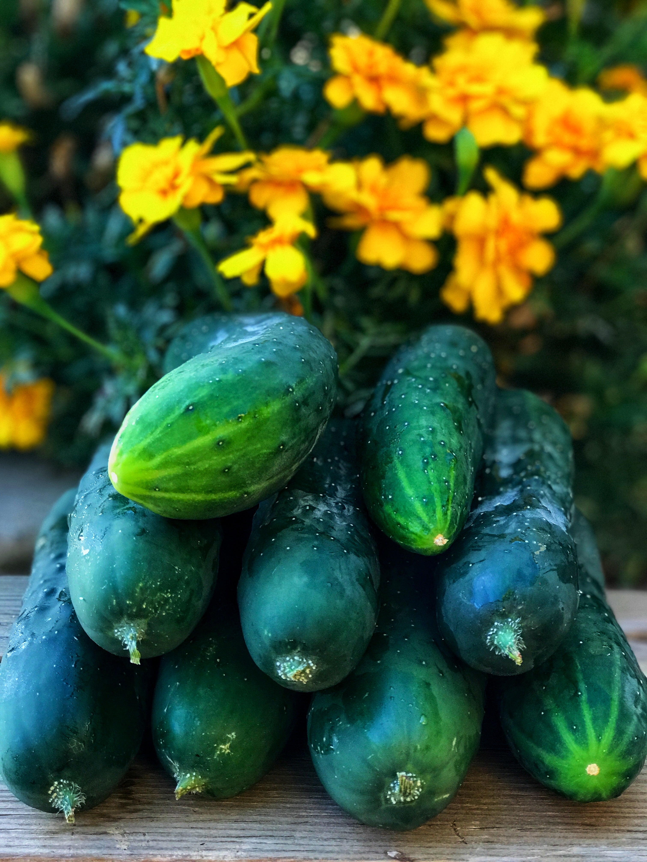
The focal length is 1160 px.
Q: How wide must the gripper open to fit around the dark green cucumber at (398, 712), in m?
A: Around 0.048 meters.
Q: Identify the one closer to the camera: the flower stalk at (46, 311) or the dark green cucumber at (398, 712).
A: The dark green cucumber.
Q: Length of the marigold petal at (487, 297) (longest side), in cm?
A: Around 2.1 centimeters.
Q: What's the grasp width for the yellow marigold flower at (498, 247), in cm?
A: Around 4.3 centimeters.
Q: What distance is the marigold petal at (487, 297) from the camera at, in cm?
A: Around 44.5 centimeters.
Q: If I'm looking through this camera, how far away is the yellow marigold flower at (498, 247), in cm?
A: Around 43.8 centimeters.
